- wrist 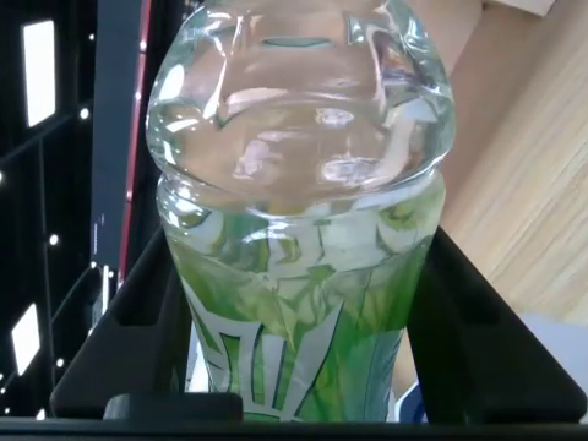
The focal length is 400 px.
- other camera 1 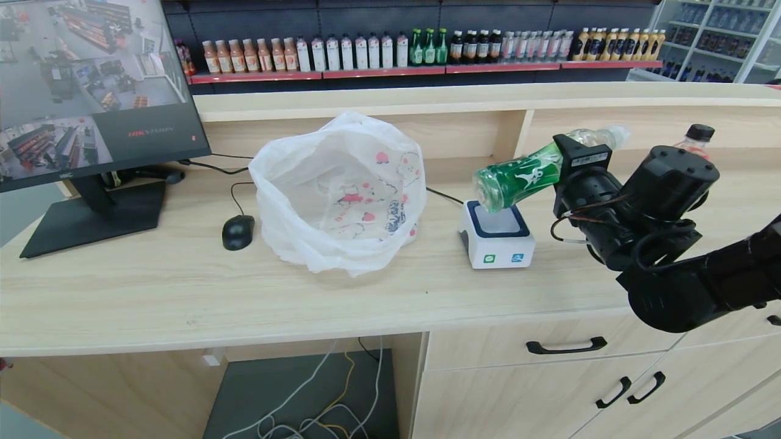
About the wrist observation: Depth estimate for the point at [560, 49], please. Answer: 30.5 centimeters.
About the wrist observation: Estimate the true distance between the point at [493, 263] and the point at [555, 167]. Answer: 8.3 centimeters.
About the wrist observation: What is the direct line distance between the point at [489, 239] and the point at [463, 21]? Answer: 23.8 centimeters.
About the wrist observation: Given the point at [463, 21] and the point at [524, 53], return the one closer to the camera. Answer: The point at [524, 53].
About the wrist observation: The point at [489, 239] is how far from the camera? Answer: 33.0 centimeters.
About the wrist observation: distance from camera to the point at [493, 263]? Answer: 31.9 centimeters.
